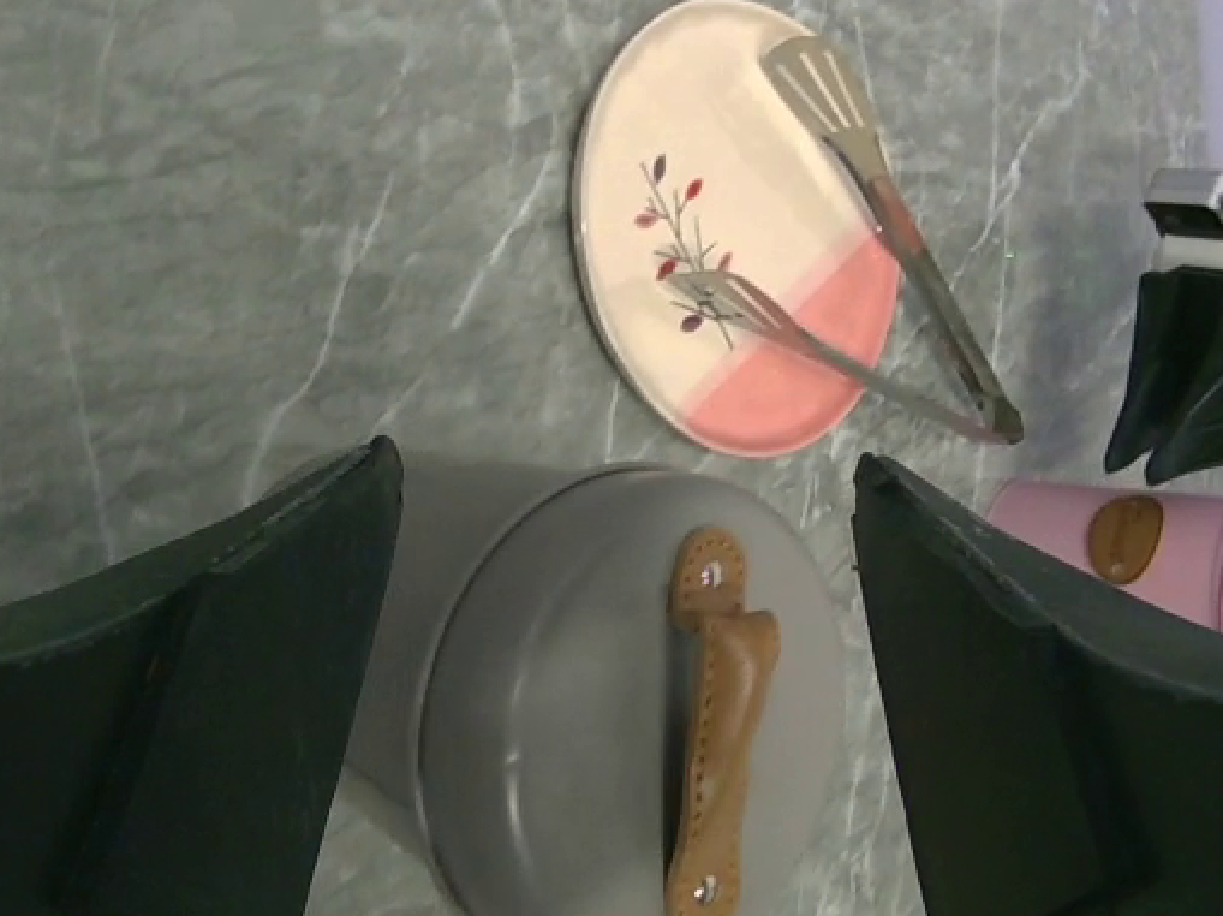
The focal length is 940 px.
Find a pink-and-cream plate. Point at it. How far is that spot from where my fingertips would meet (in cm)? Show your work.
Where the fingertips would meet: pixel (625, 471), depth ≈ 14.9 cm
Pink-and-cream plate: pixel (702, 236), depth ≈ 41.7 cm
Ahead = object depth − fingertip depth = 41.7 − 14.9 = 26.8 cm
Right of the fingertips ≈ 2.4 cm
Down from the fingertips ≈ -7.2 cm
Straight-line distance = √(ahead² + right² + down²) = √(26.8² + 2.4² + (-7.2)²) = 27.9 cm
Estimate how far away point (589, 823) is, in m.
0.178
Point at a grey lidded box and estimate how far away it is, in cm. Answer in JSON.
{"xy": [549, 717], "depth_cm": 17.5}
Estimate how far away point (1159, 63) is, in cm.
78.9
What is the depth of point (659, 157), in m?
0.401
